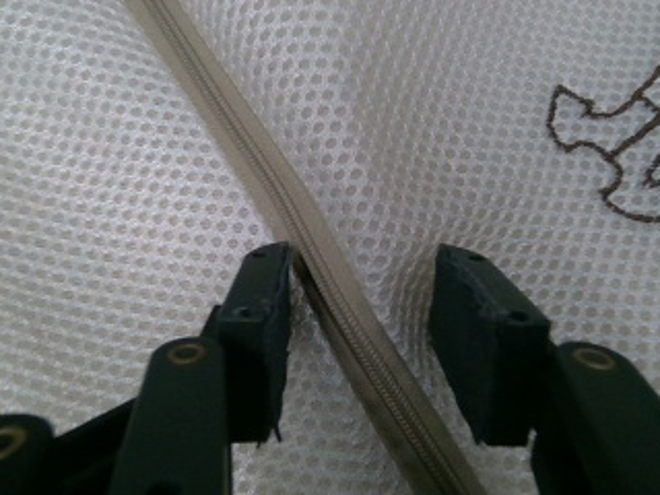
Which is further off, the surface at (240,456) or the surface at (450,170)?
The surface at (450,170)

If you stretched a string from the surface at (240,456) straight to the surface at (450,170), how long would it be? Answer in millimeters.
81 mm

Give me the direct distance from the surface at (196,295) to the surface at (124,174). Answer in millimeters.
33 mm

the depth at the surface at (366,403)? Answer in millimeters.
92 mm

Distance, the surface at (630,277) to the surface at (312,349)? Answer in millimeters.
77 mm

